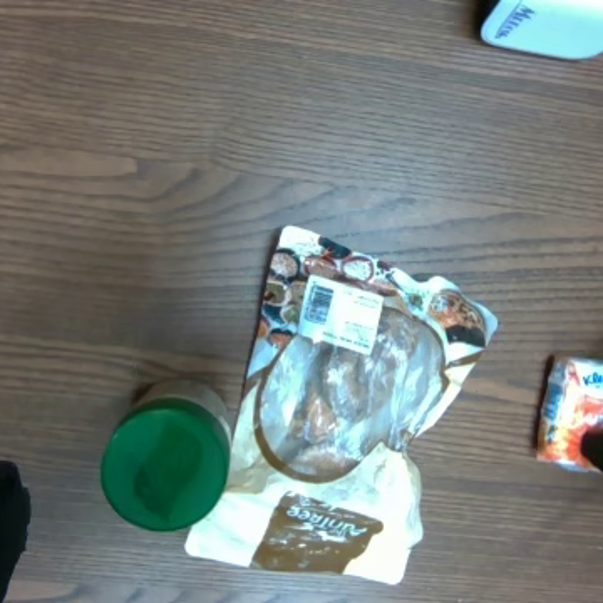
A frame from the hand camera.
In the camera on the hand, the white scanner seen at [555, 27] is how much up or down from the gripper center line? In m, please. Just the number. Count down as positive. -0.078
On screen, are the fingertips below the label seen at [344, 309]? yes
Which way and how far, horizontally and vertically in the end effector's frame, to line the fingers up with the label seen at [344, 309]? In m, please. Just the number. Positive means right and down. [0.030, 0.081]
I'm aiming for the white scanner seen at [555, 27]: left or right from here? right
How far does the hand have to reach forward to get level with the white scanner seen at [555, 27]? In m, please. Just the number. 0.316
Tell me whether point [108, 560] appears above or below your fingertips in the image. below
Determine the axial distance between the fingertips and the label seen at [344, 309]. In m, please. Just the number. 0.233
